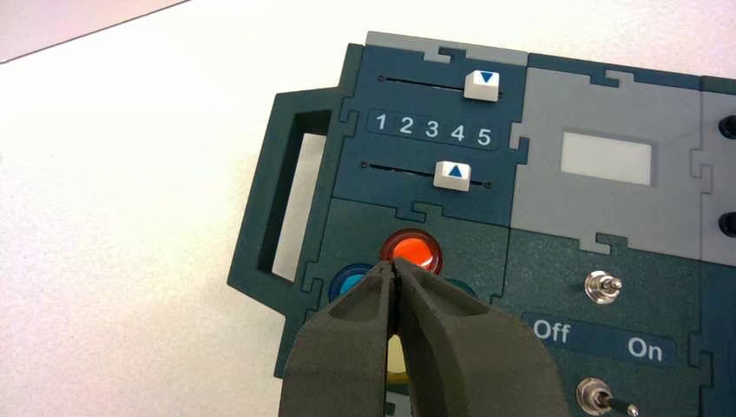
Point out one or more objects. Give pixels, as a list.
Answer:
- blue button (351, 281)

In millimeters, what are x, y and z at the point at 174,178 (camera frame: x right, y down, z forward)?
(-162, -28, 315)

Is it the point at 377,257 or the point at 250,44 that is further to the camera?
the point at 250,44

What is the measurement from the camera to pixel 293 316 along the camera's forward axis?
20.1 cm

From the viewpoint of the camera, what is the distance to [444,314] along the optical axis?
0.299 feet

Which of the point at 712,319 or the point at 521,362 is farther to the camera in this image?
the point at 712,319

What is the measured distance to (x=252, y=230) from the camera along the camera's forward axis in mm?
212

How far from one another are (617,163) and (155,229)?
13.05 inches

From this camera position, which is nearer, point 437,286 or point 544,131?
point 437,286

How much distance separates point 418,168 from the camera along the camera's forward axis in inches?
8.46

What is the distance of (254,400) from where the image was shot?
0.28 metres

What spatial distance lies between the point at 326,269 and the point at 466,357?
139 mm

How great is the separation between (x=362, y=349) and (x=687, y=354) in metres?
0.20

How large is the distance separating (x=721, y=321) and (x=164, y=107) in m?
0.41

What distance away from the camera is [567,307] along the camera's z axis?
7.66 inches

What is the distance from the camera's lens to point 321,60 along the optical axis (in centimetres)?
33.0

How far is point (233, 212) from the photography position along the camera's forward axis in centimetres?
30.6

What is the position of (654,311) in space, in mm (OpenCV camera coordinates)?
(149, 52, 192)
